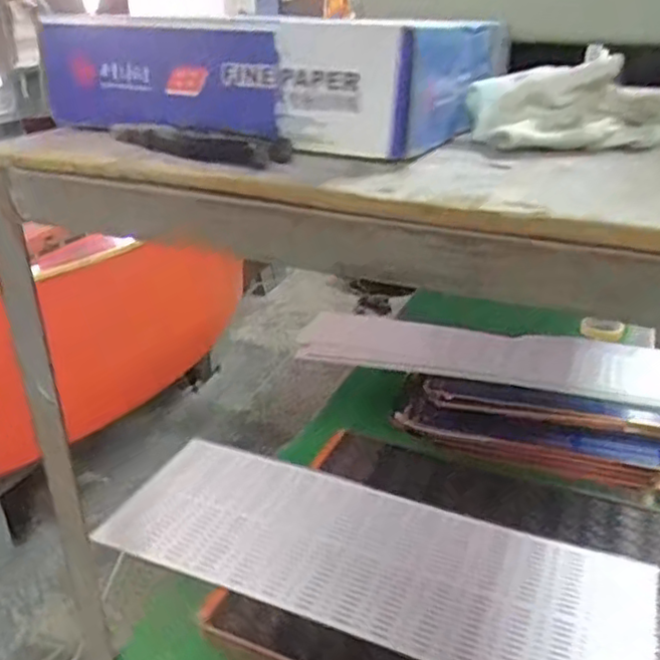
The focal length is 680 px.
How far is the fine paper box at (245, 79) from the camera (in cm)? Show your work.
Edge pixels: (42, 64), (505, 70)
Real size ≈ 37.3 cm
Size in the image = √((505 - 42)² + (70 - 64)²) = 463 px
Depth = focal length · real size / size in the image = 680 · 37.3 / 463 = 54.8 cm
